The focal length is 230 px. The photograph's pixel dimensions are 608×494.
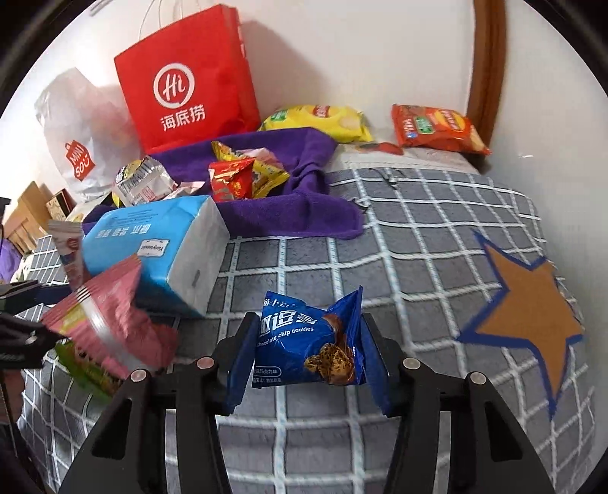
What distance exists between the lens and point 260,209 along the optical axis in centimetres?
19.2

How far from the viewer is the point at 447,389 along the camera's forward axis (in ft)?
0.20

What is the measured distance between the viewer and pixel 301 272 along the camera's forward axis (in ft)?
0.60

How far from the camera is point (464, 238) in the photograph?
0.19 metres

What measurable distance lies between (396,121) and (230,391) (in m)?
0.46

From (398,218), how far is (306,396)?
0.18m

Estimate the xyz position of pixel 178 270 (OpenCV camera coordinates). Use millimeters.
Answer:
(-83, 8, 132)

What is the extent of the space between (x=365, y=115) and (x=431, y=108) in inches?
5.55

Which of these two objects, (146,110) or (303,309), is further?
(146,110)

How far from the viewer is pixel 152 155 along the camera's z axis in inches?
13.51

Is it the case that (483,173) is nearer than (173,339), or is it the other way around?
(173,339)

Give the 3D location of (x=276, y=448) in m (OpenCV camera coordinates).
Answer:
(-0.018, 0.106, 0.098)

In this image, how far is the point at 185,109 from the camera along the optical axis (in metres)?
0.29

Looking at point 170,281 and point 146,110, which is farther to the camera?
point 146,110

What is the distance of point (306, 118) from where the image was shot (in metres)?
0.34

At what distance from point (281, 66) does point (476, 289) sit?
0.46 m

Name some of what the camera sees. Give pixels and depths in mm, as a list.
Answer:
- blue pack (152, 247): 135 mm

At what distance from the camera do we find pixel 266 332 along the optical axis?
10.1 centimetres
